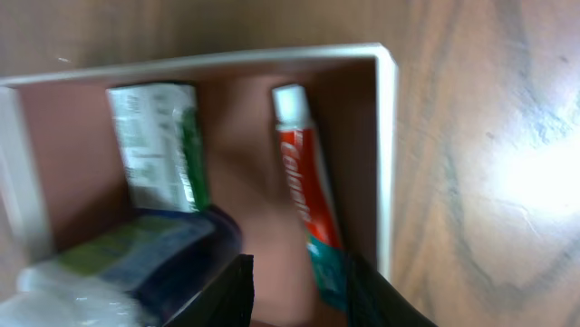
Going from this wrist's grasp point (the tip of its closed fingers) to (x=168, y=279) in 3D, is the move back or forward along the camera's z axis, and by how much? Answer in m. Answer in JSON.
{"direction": "forward", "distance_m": 0.059}

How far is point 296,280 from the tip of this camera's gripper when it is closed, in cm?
12.4

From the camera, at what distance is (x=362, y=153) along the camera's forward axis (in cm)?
16.8

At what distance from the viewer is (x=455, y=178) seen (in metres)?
0.160

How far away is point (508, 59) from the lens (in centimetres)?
14.0

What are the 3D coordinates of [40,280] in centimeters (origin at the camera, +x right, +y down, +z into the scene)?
(-11.9, 5.5, 13.8)

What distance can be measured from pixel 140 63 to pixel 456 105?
0.214m

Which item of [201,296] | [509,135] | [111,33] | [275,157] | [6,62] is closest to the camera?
[201,296]

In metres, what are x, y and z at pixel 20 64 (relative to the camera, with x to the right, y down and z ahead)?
(-0.248, -0.091, 0.265)

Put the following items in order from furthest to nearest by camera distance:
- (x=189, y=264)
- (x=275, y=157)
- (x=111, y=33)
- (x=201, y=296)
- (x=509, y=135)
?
(x=111, y=33)
(x=275, y=157)
(x=189, y=264)
(x=509, y=135)
(x=201, y=296)

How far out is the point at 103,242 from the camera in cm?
17.2

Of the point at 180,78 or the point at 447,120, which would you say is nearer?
the point at 447,120

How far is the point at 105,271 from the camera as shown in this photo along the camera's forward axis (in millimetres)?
145

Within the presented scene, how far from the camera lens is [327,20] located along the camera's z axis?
0.539 feet

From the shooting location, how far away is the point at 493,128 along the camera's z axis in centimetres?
14.8

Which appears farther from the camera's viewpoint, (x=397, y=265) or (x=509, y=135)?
(x=397, y=265)

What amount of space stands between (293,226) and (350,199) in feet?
0.151

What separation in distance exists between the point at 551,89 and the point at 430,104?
0.052 metres

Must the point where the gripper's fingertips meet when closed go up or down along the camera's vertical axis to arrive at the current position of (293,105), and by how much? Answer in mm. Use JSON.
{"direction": "up", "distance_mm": 67}

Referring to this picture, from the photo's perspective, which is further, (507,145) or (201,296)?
(507,145)

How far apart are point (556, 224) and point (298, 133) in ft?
0.463

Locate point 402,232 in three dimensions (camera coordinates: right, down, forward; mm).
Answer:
(67, 42, 178)

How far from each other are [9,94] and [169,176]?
88mm

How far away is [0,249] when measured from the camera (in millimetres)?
357

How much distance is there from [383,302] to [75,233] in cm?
19.8

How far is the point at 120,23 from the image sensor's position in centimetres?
21.5

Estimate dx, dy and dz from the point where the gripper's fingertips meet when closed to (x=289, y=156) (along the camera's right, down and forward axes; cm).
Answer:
(-0.1, -3.8, 7.7)
